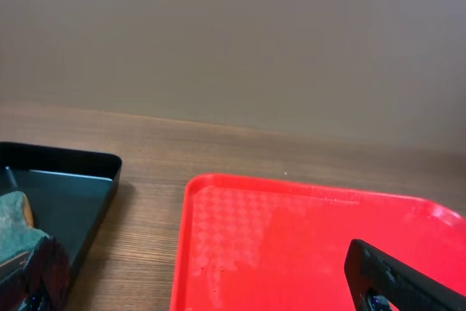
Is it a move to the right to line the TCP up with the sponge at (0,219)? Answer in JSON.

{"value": false}

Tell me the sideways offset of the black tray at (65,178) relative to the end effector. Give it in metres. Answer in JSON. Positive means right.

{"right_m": -0.195}

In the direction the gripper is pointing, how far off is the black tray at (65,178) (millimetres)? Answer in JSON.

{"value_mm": 259}

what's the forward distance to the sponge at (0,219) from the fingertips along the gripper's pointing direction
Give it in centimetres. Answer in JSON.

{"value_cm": 13.9}

